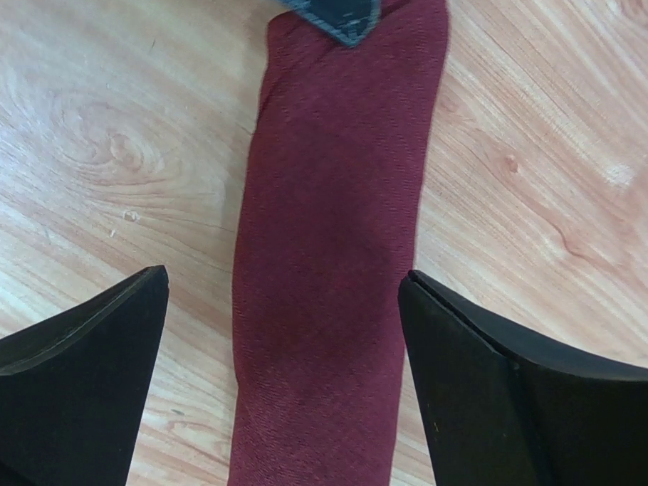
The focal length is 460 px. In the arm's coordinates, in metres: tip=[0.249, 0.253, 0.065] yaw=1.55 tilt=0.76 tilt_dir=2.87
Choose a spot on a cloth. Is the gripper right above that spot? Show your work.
Cloth: at (325, 252)
Where the gripper would land: (272, 270)
Error right in the picture ≈ 0.018 m
Error up in the picture ≈ 0.007 m
Picture right, in the arm's axes = (cos(yaw), sin(yaw)) = (cos(1.55), sin(1.55)) = (0.021, 1.000)
Picture up, in the arm's axes = (-sin(yaw), cos(yaw)) = (-1.000, 0.021)
Move = error right × picture right + error up × picture up = 0.018 × (0.021, 1.000) + 0.007 × (-1.000, 0.021) = (-0.007, 0.018) m
New position = tip + move = (0.249, 0.253) + (-0.007, 0.018) = (0.242, 0.271) m
Distance to move = √((-0.007)² + 0.018²) = 0.019 m
Lined up (within 0.02 m)? 0.019 < 0.02, so yes
